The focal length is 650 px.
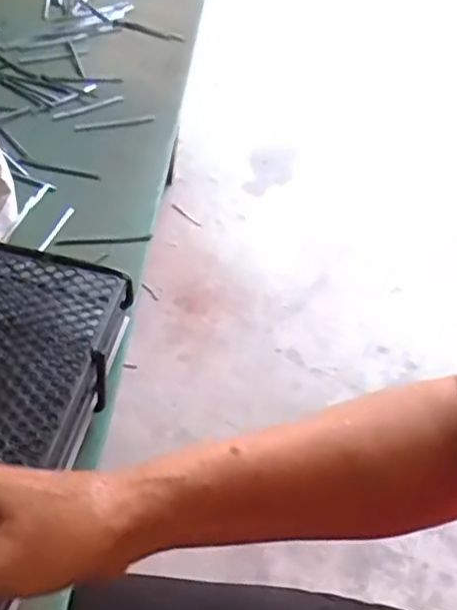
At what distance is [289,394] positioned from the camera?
1.335 metres

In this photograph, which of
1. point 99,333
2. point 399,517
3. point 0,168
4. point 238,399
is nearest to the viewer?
point 399,517

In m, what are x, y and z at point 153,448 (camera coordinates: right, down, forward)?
(-0.139, 0.265, 1.183)

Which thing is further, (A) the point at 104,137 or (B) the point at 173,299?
(B) the point at 173,299

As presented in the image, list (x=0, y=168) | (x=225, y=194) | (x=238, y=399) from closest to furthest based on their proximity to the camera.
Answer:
(x=0, y=168)
(x=238, y=399)
(x=225, y=194)

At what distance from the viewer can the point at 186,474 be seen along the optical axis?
0.984 feet

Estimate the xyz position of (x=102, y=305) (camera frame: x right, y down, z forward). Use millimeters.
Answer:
(-102, 0, 518)

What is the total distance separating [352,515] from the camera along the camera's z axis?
0.357 meters

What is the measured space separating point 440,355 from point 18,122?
1089 mm

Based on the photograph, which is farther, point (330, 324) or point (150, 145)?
point (330, 324)

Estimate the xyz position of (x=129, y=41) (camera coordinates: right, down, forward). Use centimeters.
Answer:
(-15.2, -39.9, 100.5)

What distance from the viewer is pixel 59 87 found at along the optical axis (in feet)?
2.948

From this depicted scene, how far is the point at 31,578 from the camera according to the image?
259mm

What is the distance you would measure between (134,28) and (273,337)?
0.701 metres

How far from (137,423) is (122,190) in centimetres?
57.9

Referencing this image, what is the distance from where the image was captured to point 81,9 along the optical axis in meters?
1.057

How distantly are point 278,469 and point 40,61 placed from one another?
0.811 m

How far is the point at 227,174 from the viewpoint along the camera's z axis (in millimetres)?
1887

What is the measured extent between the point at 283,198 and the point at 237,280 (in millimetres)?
434

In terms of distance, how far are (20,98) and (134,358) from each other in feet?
2.049

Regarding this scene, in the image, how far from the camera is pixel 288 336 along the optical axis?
1.469 metres

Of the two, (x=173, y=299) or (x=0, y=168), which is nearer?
(x=0, y=168)

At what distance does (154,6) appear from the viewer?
1084 mm
